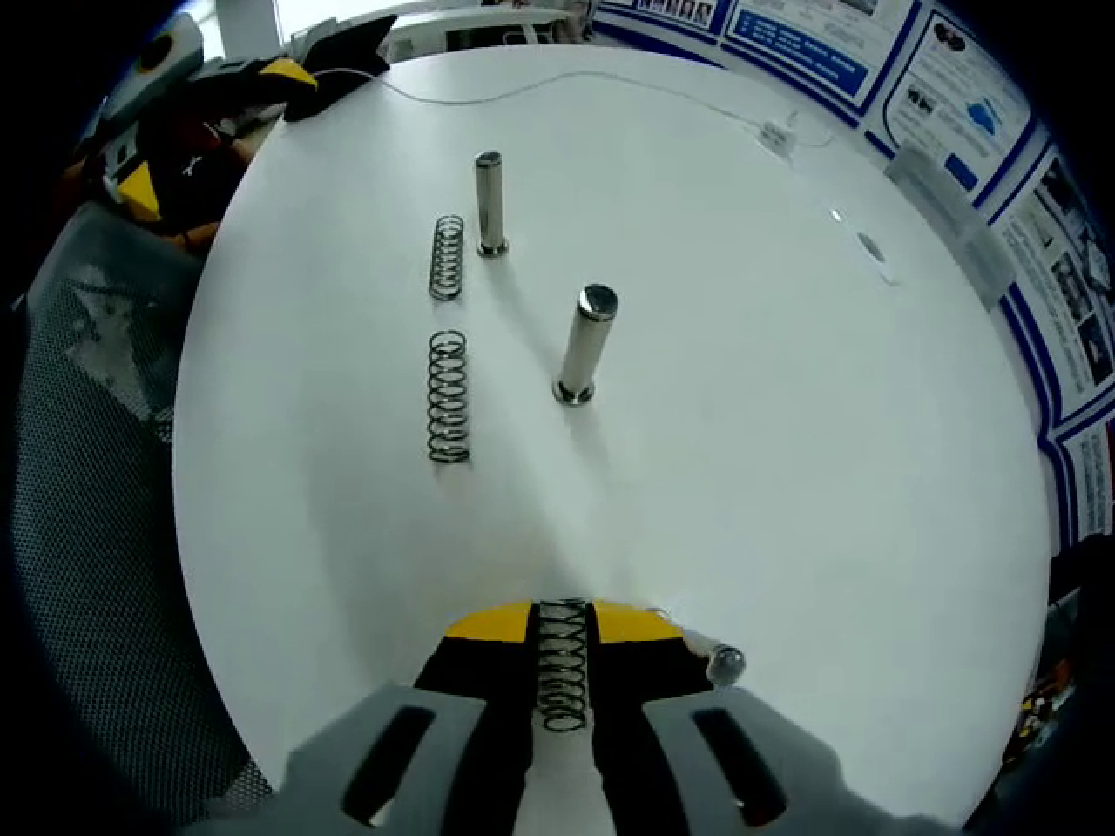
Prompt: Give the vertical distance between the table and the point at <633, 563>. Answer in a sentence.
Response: It's 0.0 centimetres up.

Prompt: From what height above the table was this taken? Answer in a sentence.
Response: It's 13.5 centimetres up.

